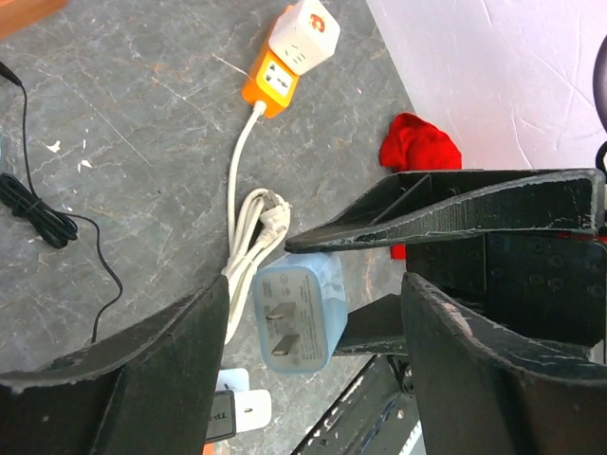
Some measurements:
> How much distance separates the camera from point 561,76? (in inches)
24.7 in
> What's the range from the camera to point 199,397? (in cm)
11.1 cm
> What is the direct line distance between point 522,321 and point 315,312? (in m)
0.100 m
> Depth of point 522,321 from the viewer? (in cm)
18.1 cm
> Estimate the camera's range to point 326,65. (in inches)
23.8 in
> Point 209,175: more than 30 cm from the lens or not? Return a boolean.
true
